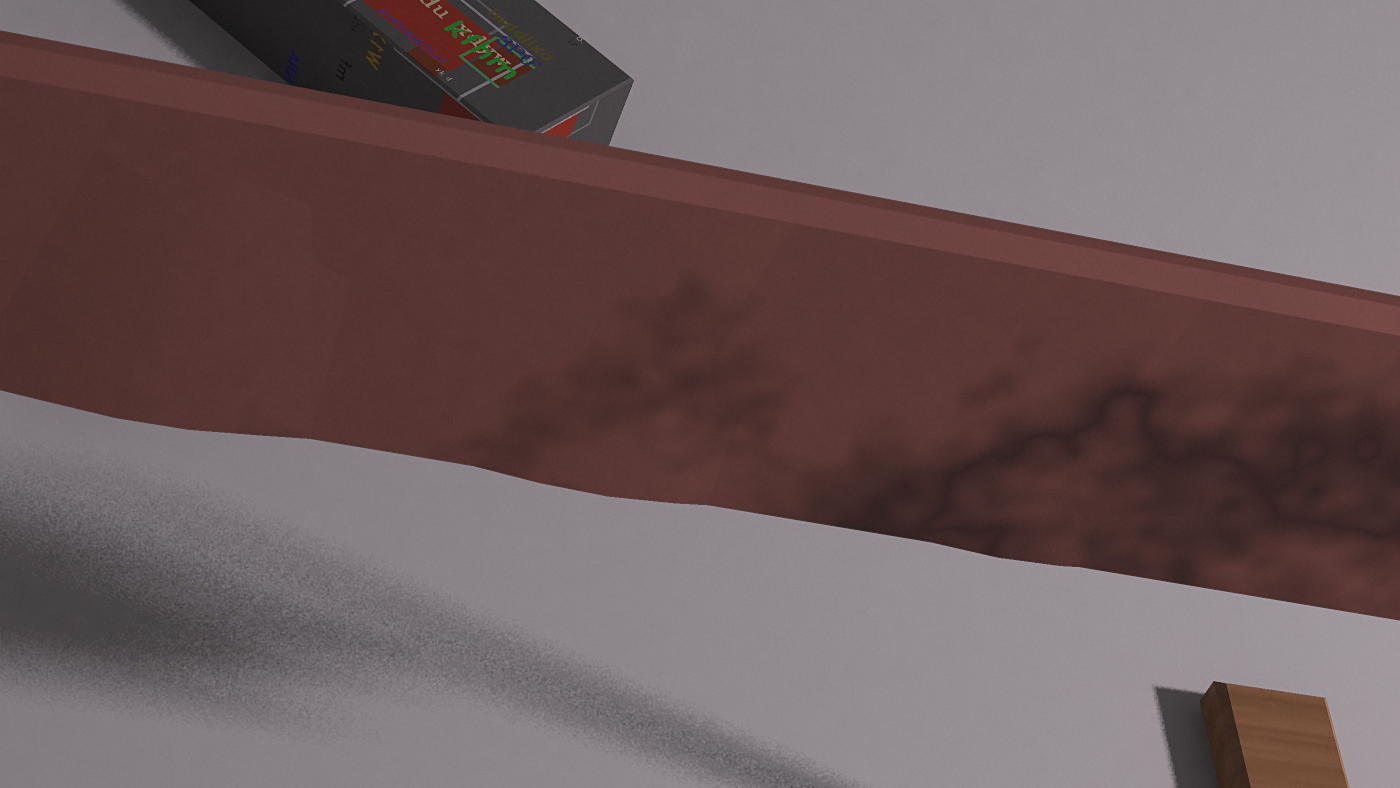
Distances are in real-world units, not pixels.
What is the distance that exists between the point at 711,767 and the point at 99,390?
0.711 feet

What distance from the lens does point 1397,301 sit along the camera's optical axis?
19.99 inches

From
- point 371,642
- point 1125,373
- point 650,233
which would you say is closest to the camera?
point 650,233

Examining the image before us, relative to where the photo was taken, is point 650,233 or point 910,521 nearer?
point 650,233

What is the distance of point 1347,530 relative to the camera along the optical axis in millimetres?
536

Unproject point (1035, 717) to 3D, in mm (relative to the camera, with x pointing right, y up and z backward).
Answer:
(79, -76, -700)

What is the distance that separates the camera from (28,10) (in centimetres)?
75.9

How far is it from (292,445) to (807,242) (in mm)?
239

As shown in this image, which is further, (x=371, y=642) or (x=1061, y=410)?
(x=371, y=642)

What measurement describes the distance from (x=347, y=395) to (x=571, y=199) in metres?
0.06

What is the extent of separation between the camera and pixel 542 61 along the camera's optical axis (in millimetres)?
752

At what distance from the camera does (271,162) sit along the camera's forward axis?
1.500ft

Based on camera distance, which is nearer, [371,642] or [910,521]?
[910,521]

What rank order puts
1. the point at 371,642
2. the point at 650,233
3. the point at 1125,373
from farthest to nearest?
the point at 371,642, the point at 1125,373, the point at 650,233

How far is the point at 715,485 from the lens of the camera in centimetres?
51.6

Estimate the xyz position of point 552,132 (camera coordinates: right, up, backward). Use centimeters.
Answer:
(-3.7, 6.5, -74.0)

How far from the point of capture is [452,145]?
46.1cm

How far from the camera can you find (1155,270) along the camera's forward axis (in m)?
0.49

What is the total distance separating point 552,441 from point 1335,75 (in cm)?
48.6

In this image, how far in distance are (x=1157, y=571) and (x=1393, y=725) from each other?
221 mm

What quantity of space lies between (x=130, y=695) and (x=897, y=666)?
18.1 centimetres

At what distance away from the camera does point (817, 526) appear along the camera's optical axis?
0.72m

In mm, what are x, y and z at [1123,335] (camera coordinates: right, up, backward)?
(71, 10, -498)
